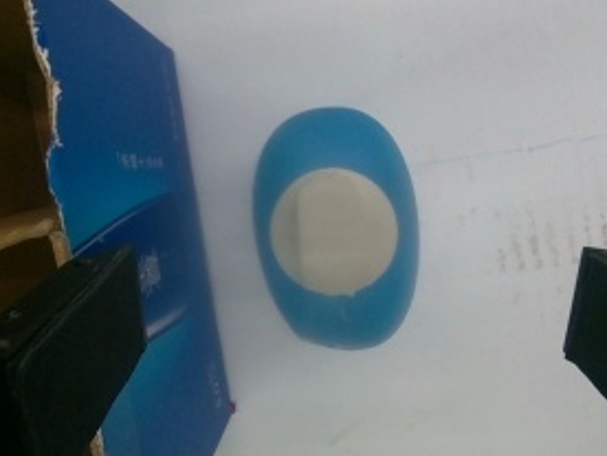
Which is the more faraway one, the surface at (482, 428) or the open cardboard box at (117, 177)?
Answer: the surface at (482, 428)
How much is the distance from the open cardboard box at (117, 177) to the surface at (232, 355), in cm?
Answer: 17 centimetres
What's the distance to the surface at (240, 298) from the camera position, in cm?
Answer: 32 centimetres
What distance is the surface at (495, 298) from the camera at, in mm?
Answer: 315 millimetres
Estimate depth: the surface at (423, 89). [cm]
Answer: 30 centimetres
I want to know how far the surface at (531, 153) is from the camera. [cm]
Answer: 30 centimetres
